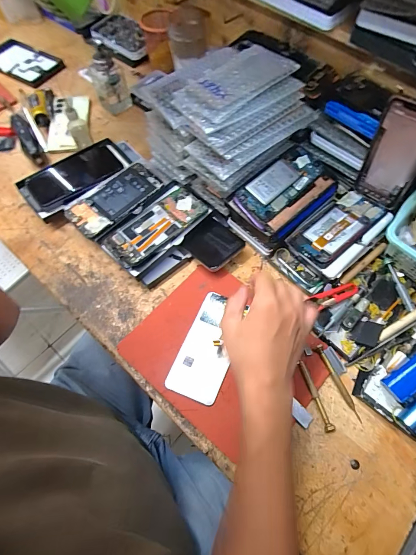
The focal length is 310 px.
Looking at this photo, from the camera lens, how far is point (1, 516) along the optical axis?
0.651 feet

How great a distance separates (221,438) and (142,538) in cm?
13.3

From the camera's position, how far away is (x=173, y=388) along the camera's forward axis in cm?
40.8

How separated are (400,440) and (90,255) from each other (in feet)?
1.729

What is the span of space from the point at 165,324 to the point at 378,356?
310 millimetres

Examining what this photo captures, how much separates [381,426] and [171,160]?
525mm

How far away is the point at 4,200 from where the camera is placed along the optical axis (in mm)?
573

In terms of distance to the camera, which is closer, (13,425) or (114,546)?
(114,546)

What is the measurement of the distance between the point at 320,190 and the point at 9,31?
92.1 cm

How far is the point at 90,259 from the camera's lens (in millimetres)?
518

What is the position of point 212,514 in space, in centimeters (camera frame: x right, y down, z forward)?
(0.7, 35.5, 43.1)

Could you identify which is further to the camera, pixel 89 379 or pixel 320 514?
pixel 89 379

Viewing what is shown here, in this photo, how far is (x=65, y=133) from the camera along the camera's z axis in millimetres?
656

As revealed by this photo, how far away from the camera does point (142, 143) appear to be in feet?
2.117

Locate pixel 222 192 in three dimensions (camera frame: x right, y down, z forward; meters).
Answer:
(0.025, -0.131, 0.491)

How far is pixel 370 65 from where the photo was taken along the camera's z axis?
0.490m

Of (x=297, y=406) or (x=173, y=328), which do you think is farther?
(x=173, y=328)

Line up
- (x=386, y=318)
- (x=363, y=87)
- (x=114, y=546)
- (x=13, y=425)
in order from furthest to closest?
(x=363, y=87), (x=386, y=318), (x=13, y=425), (x=114, y=546)

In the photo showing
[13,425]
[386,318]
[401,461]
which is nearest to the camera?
[13,425]

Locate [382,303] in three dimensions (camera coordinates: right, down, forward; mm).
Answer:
(264, 41, 445)

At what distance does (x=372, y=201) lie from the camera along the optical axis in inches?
19.60

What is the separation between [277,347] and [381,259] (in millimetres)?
289

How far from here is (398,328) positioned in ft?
1.343
